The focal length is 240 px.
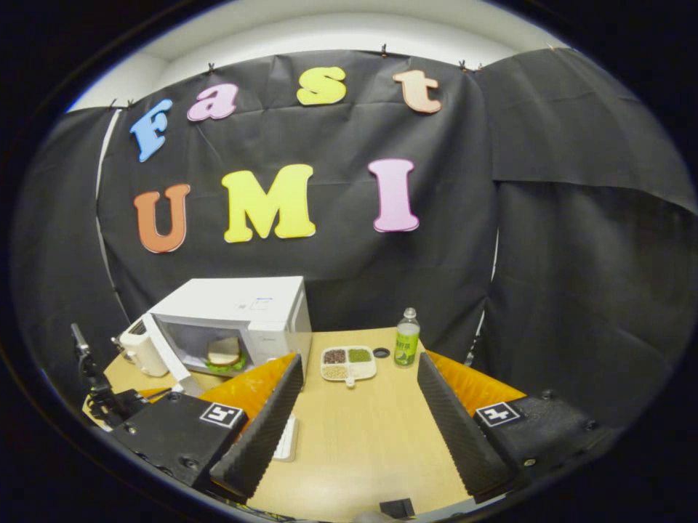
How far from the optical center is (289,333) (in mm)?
481

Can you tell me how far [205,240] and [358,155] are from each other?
710 mm

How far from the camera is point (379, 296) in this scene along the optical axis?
3.056 ft

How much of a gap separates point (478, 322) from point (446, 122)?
3.440 ft

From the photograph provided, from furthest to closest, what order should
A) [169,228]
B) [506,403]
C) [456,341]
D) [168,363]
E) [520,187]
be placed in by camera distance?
[456,341] → [169,228] → [520,187] → [168,363] → [506,403]

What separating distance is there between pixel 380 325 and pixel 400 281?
0.237 m

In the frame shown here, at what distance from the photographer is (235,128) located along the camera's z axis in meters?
0.695

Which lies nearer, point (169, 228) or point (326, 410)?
point (326, 410)

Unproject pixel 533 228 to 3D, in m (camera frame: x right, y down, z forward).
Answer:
(0.661, -0.140, 0.634)

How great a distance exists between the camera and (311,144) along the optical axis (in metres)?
0.771

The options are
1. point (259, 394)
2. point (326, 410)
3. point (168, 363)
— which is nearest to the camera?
point (259, 394)

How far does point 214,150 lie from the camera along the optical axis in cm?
71.3

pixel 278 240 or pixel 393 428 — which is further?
pixel 278 240

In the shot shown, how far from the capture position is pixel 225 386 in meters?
0.089

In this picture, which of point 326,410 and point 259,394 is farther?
point 326,410

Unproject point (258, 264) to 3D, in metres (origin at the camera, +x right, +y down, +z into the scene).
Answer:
(-0.354, 0.010, 0.864)

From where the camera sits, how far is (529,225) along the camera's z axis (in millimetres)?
649

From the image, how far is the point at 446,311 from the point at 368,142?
2.838ft

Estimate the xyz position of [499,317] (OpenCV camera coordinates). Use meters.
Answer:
(0.659, 0.272, 0.834)

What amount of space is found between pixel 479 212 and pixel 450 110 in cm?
52.3

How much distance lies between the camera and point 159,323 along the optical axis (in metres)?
0.457

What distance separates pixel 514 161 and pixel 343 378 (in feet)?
3.436

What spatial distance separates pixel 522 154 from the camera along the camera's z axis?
599mm
